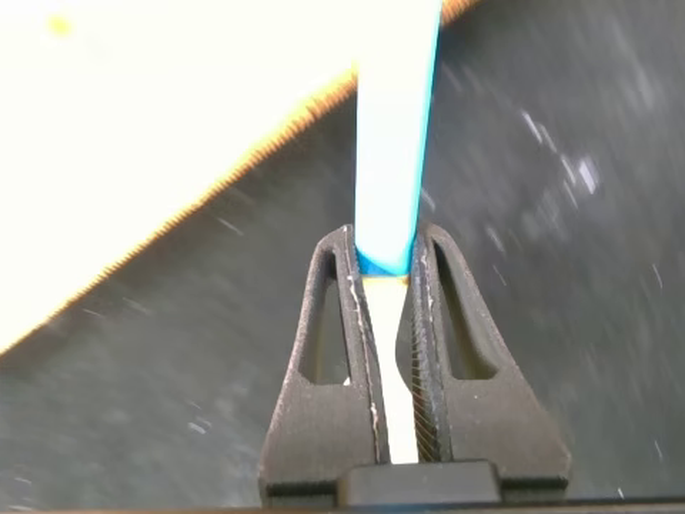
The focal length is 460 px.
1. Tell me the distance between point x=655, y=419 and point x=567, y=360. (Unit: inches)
2.3 inches
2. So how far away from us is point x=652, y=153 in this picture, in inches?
8.6 inches
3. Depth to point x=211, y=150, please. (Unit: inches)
9.0 inches
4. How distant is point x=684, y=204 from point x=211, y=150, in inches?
9.1 inches
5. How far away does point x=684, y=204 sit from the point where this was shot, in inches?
8.7 inches
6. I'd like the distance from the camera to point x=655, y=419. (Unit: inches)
9.6 inches
